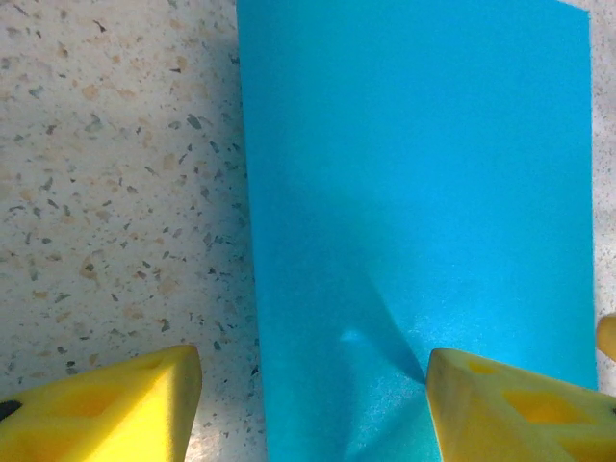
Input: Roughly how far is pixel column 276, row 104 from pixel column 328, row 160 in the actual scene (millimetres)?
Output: 19 millimetres.
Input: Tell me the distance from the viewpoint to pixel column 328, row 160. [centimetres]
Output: 9.6 centimetres.
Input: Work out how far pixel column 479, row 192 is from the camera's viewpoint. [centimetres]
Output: 10.8 centimetres.
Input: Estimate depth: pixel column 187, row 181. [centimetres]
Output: 11.2 centimetres.
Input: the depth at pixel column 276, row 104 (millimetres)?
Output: 93 millimetres.
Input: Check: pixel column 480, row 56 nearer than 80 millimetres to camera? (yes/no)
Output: No.
